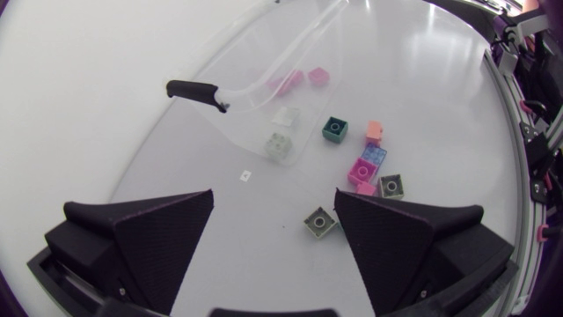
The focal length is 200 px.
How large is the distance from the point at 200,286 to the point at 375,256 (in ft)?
0.962

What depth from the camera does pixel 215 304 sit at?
21.5 cm

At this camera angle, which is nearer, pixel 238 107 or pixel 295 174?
pixel 238 107

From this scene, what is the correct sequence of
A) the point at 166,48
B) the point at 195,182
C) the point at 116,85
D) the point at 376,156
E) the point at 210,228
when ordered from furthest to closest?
the point at 166,48, the point at 116,85, the point at 195,182, the point at 210,228, the point at 376,156

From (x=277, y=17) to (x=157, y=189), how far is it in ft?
1.466

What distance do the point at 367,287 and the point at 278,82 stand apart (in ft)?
0.531

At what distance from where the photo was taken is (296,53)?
180 mm

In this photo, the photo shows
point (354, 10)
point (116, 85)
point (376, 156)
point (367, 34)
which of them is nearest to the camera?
point (376, 156)

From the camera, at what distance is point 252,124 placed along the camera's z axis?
8.82 inches

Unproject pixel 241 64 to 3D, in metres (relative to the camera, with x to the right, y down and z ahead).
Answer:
(-0.059, -0.146, 0.347)

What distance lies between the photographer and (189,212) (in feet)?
0.253

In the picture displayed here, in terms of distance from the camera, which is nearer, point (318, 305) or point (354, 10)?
point (318, 305)

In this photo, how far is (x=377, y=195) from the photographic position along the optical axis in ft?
0.785

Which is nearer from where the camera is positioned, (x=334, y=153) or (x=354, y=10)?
(x=334, y=153)

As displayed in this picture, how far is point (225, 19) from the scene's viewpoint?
64.9cm

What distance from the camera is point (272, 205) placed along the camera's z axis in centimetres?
28.4

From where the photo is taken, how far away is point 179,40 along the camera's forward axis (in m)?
0.518

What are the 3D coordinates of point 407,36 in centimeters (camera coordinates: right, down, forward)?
(37.8, -30.1, 40.7)

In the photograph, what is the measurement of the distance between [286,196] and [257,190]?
4.9 centimetres

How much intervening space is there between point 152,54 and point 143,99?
136 mm

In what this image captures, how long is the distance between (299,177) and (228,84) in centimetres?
19.8

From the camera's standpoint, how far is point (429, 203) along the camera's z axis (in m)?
0.204

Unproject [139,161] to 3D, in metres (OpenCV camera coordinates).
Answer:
(-0.366, 0.049, 0.456)
